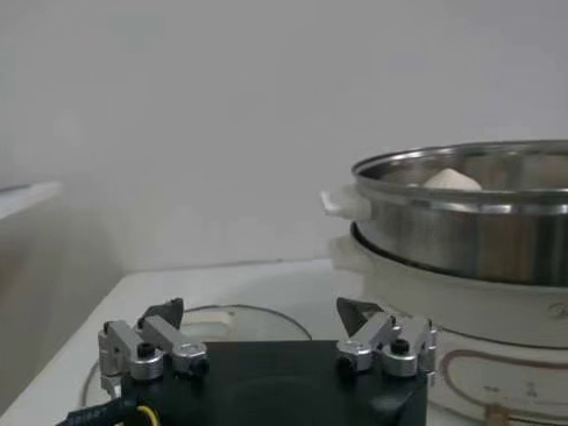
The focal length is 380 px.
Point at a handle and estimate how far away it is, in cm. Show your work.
Position in the image: (345, 205)
Edges: (322, 203), (370, 203)
Size in the image = 370 - 322 = 48 px
Real size ≈ 5.0 cm
Distance from the camera = focal length * real size / size in the image = 380 * 5.0 / 48 = 39.6 cm
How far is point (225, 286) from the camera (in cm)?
67.4
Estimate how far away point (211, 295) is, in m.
0.650
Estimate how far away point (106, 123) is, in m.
0.703
